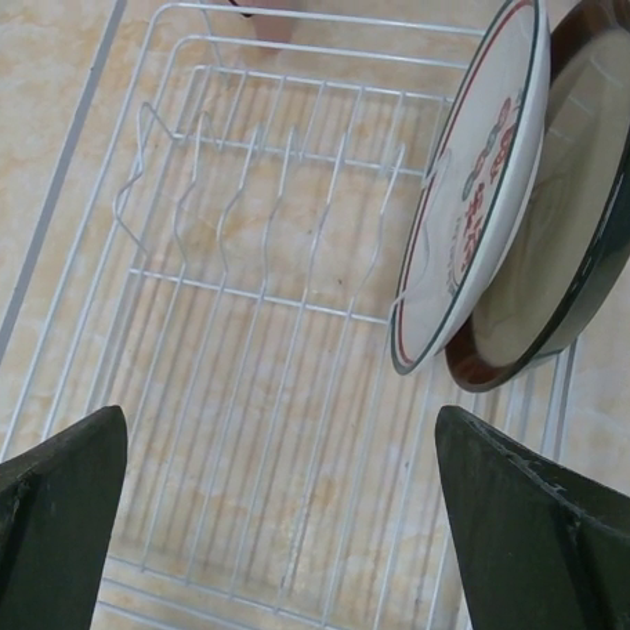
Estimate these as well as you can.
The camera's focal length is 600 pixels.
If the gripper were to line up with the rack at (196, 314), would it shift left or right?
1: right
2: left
2
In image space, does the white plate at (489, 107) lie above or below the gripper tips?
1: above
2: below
1
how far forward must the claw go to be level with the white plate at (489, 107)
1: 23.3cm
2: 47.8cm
1
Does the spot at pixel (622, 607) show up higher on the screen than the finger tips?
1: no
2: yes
1
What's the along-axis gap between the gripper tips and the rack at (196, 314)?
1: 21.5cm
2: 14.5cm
1
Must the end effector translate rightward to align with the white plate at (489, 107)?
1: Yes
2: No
1
